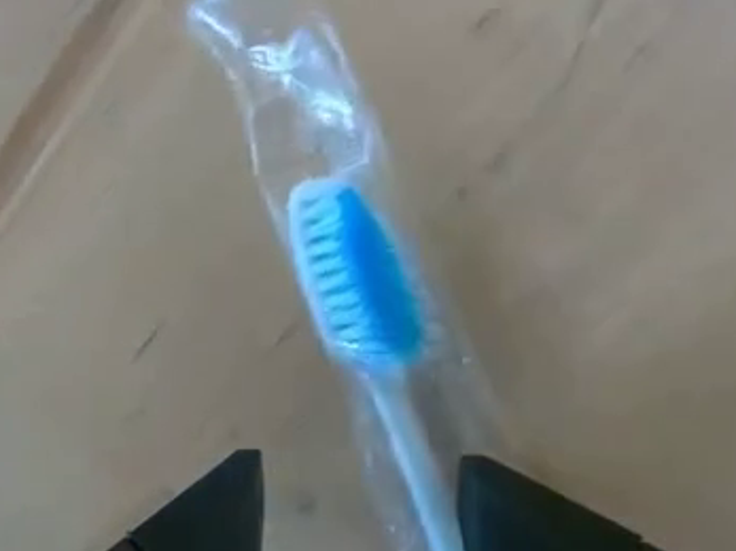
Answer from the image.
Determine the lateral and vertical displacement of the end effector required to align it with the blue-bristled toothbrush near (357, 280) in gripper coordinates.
0.1 cm left / 3.0 cm up

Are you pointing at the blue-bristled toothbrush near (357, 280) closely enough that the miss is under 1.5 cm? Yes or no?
no

